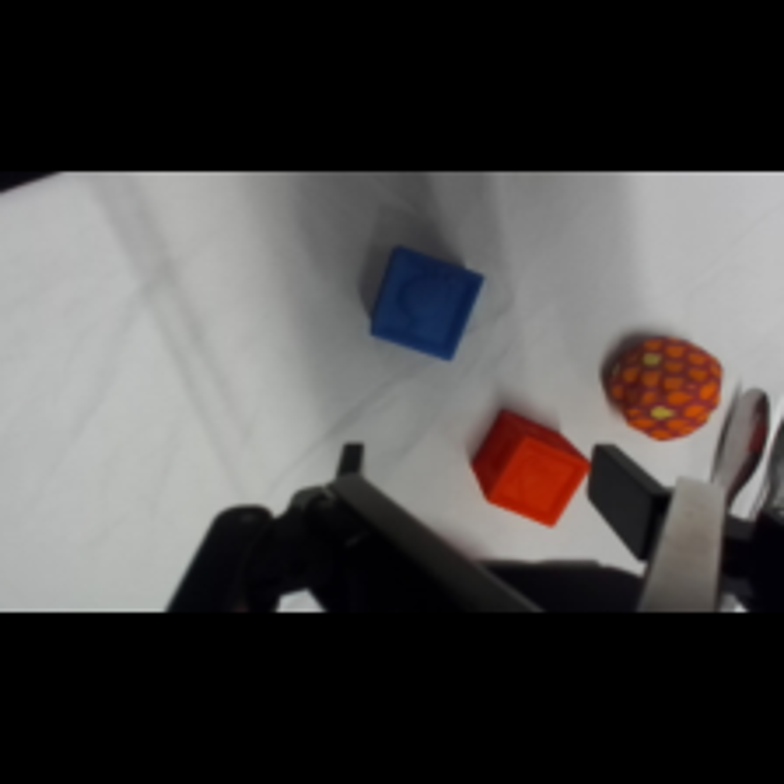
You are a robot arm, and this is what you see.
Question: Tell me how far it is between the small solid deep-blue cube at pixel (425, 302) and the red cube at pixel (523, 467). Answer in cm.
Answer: Looks like 13.3 cm.

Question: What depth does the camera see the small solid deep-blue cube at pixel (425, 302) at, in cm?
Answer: Maybe 26.0 cm.

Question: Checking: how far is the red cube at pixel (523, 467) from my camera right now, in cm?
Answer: It's about 29.4 cm away.

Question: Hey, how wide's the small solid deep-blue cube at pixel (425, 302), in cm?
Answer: My estimate is 5.4 cm.

